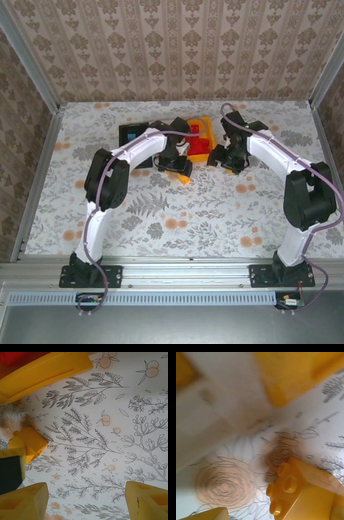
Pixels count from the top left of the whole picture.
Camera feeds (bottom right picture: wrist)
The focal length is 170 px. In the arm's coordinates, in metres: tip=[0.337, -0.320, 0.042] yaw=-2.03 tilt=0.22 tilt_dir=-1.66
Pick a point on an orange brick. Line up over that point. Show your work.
Orange brick: pixel (308, 499)
Where the gripper would land: (280, 513)
Gap right in the image ≈ 0.013 m
Gap up in the image ≈ 0.013 m
Image right, in the arm's axes = (cos(yaw), sin(yaw)) = (cos(-2.03), sin(-2.03)) = (-0.443, -0.896)
Image up, in the arm's axes = (-sin(yaw), cos(yaw)) = (0.896, -0.443)
Move = gap right × image right + gap up × image up = 0.013 × (-0.443, -0.896) + 0.013 × (0.896, -0.443) = (0.006, -0.017) m
New position = tip + move = (0.337, -0.320) + (0.006, -0.017) = (0.343, -0.337) m
Distance to move = √(0.006² + (-0.017)²) = 0.018 m
Lined up already (within 0.02 m)? 0.018 < 0.02, so yes
